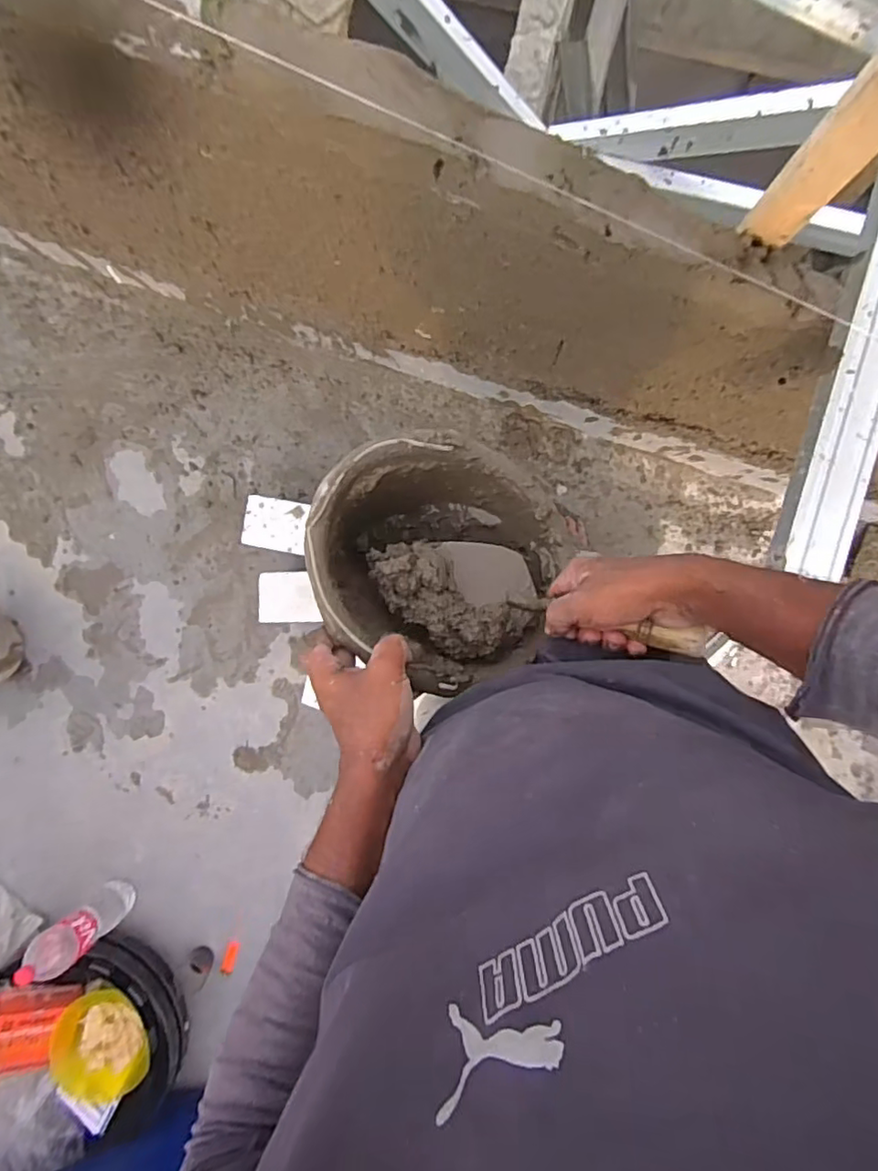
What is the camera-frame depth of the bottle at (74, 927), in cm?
124.4
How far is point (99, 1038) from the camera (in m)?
1.299
